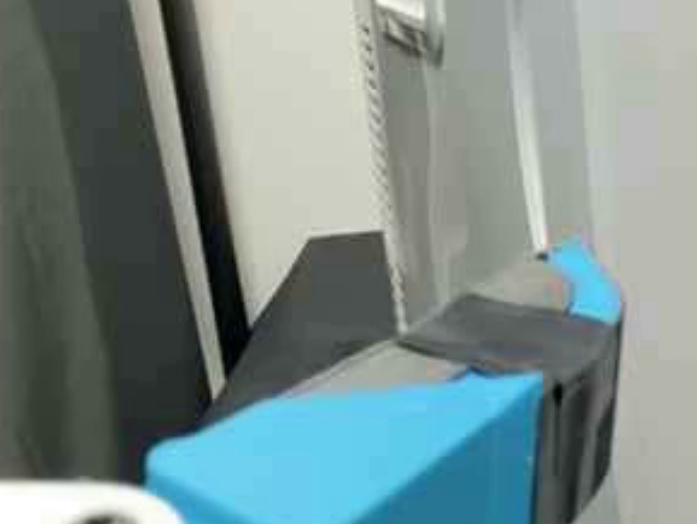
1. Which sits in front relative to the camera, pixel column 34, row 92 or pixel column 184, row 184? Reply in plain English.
Going with pixel column 34, row 92.
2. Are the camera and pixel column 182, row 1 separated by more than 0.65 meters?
Yes
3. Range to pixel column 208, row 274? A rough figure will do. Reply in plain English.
The camera is 1.29 meters from pixel column 208, row 274.
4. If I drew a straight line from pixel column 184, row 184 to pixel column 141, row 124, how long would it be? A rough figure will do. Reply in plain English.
I get 0.15 meters.
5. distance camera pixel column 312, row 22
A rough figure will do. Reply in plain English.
Approximately 1.17 meters.
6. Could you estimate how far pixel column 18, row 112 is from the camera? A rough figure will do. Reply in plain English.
About 1.02 meters from the camera.
